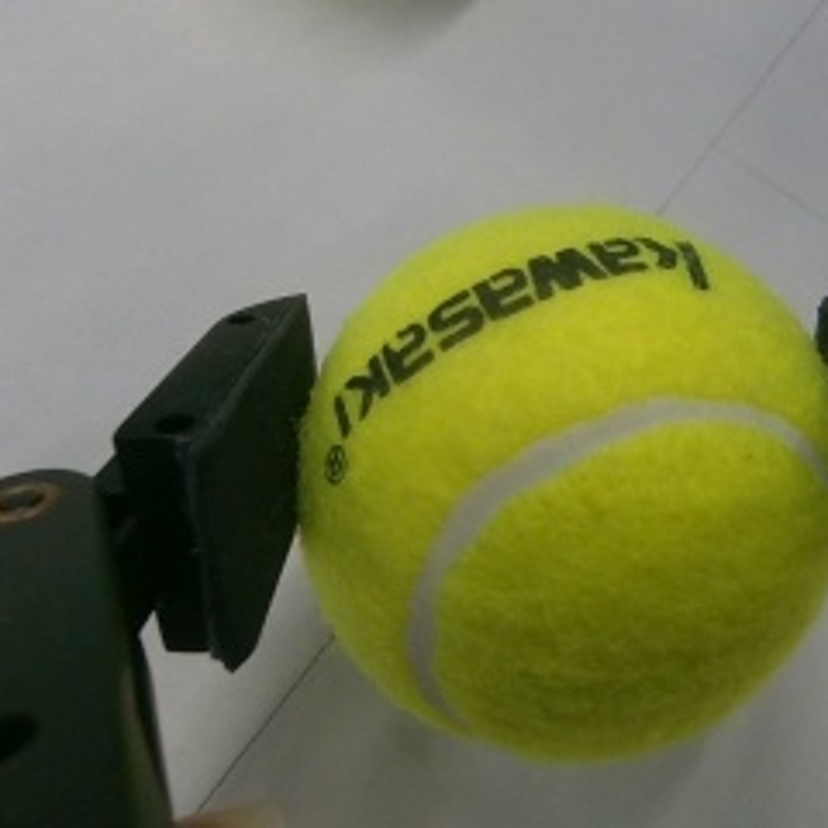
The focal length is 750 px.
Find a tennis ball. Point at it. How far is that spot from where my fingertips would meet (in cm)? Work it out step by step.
Where the fingertips would meet: pixel (546, 381), depth ≈ 10.8 cm
Tennis ball: pixel (570, 439), depth ≈ 5.9 cm
Ahead = object depth - fingertip depth = 5.9 - 10.8 = -4.9 cm
Right of the fingertips ≈ 0.0 cm
Down from the fingertips ≈ 0.7 cm
Distance = sqrt(ahead^2 + right^2 + down^2) = sqrt((-4.9)^2 + 0.0^2 + 0.7^2) = 4.9 cm
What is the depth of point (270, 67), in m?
0.166
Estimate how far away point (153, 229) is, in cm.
14.6
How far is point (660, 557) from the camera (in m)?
0.061
